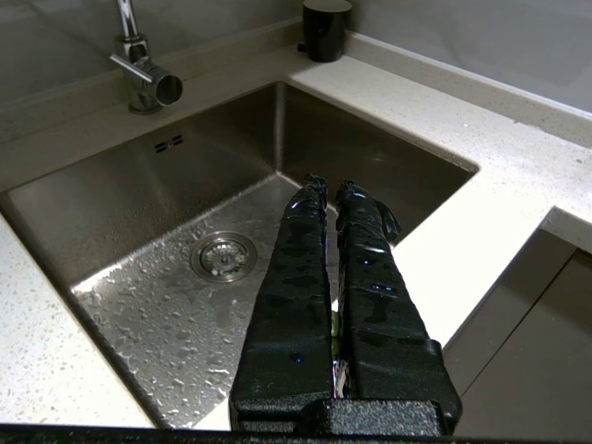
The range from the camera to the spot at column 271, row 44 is 80.2 cm.
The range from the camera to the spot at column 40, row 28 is 52.3 cm.
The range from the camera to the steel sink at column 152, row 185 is 64.2 cm.
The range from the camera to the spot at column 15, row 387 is 30.6 cm.
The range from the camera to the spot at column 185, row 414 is 49.4 cm.
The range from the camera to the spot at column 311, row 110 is 72.4 cm.
